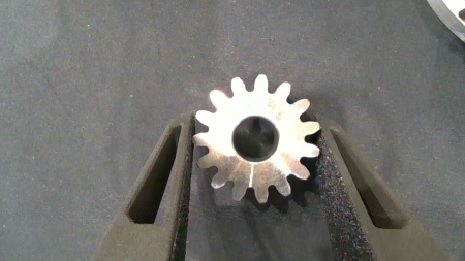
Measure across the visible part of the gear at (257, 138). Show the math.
Real span ≈ 3.6 cm
Endpoints: (251, 187), (265, 75)
Span in the image = sqrt((265 - 251)^2 + (187 - 75)^2) = 113 px
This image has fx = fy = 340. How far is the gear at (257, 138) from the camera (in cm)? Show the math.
Depth = focal length * real span / span in the image = 340 * 3.6 / 113 = 10.8 cm
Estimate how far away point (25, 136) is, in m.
0.14
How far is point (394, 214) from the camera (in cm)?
8.1
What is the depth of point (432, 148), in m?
0.13
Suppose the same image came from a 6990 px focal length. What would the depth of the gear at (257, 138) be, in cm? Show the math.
Depth = focal length * real span / span in the image = 6990 * 3.6 / 113 = 222.7 cm
